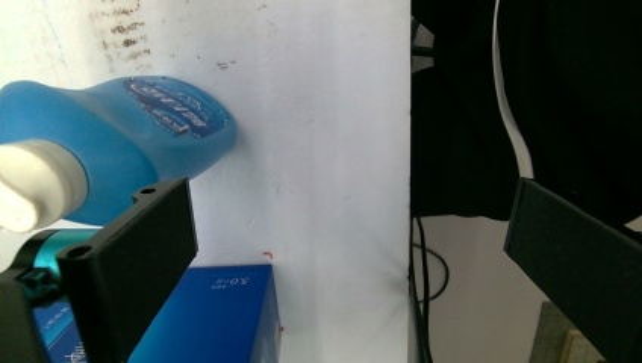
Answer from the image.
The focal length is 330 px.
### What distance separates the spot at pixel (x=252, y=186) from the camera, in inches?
About 12.6 in

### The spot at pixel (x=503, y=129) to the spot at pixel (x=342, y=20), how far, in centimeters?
About 23.3 cm

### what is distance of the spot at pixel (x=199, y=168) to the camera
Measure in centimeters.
About 21.3 cm

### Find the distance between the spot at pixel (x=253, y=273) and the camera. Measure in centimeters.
About 33.3 cm

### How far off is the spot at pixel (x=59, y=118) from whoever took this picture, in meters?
About 0.137 m

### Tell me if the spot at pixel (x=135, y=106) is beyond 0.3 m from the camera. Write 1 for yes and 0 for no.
0

